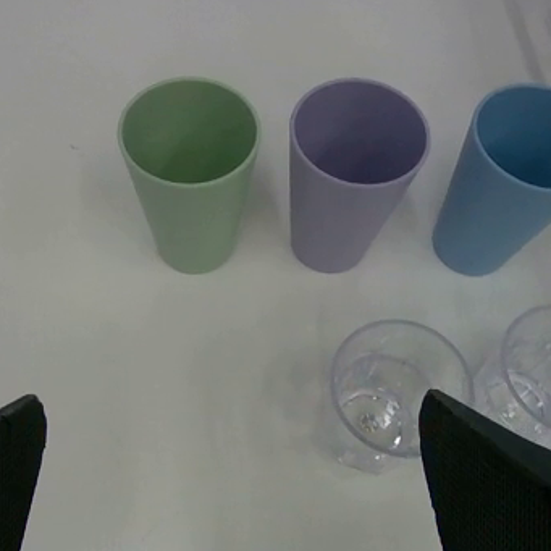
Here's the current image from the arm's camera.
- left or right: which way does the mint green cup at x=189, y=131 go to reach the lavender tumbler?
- Right
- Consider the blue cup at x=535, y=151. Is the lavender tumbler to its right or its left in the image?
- Left
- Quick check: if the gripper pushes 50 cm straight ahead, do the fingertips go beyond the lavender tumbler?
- Yes
